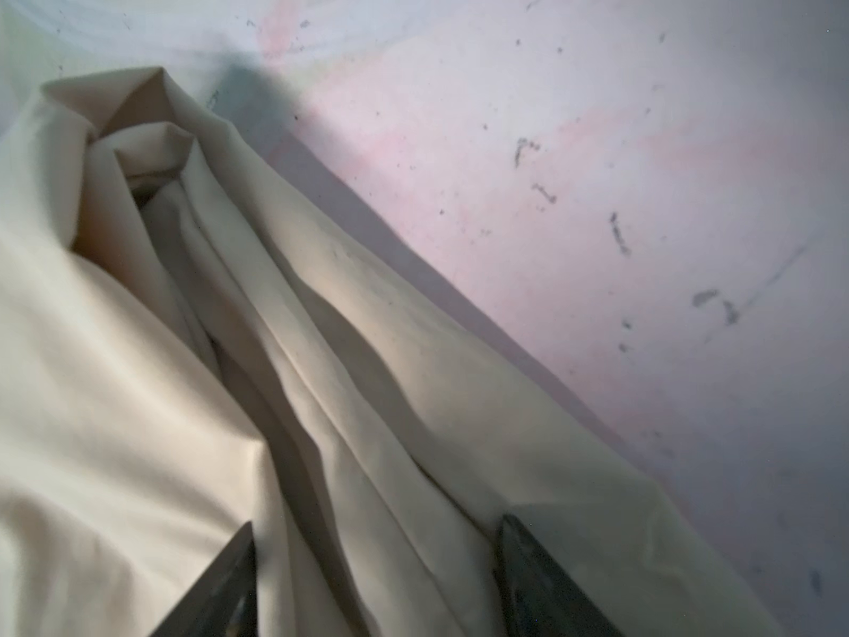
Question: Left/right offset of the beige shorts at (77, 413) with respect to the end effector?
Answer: Left 7.7 cm

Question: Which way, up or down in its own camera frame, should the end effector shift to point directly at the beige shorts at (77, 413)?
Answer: Up

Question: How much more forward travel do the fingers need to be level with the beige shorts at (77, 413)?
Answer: 1.5 cm

